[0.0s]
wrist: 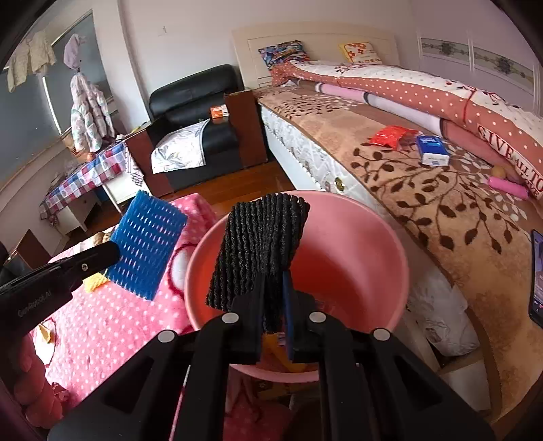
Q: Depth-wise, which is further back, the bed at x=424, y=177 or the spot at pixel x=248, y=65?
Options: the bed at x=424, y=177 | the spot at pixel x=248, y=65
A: the spot at pixel x=248, y=65
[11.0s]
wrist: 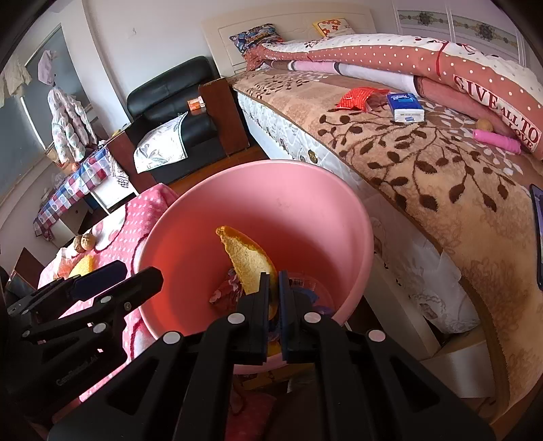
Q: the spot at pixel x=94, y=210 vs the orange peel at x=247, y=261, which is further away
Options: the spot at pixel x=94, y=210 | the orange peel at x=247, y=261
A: the spot at pixel x=94, y=210
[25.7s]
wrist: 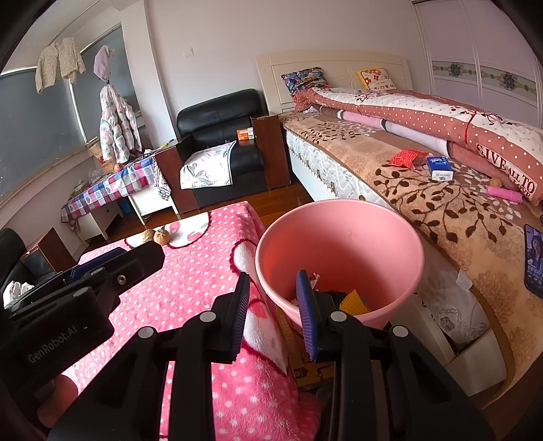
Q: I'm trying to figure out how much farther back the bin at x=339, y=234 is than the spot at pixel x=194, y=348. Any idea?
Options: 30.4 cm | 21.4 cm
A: 30.4 cm
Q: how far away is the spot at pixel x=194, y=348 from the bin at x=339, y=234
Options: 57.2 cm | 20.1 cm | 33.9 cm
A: 33.9 cm
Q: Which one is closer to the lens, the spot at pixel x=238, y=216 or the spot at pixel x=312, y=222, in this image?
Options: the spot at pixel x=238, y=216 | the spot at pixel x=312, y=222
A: the spot at pixel x=312, y=222
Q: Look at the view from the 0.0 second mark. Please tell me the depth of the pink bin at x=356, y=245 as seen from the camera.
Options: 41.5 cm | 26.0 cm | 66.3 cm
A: 26.0 cm
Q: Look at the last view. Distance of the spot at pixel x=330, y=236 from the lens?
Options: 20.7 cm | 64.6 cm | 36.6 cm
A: 36.6 cm
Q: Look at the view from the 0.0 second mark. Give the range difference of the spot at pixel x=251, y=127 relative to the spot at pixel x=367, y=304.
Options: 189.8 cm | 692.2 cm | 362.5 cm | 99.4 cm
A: 99.4 cm
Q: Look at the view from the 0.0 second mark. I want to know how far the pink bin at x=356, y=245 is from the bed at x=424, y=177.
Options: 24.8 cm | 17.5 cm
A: 17.5 cm
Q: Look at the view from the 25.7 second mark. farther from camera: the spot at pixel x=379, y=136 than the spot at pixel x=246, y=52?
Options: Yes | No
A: No
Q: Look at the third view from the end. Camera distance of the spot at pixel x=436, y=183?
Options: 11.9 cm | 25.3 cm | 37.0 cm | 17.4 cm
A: 25.3 cm
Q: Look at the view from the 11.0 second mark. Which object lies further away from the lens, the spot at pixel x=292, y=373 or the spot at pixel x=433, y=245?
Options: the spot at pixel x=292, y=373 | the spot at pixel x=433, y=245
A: the spot at pixel x=292, y=373
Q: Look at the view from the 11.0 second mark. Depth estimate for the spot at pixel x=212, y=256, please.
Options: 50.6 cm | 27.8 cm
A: 27.8 cm
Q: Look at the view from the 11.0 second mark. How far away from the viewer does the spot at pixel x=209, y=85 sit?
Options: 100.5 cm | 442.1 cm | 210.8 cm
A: 100.5 cm
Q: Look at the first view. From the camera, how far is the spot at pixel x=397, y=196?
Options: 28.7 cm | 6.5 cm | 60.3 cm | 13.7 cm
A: 28.7 cm
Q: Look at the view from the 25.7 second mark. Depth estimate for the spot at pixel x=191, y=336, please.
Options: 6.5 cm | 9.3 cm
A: 6.5 cm
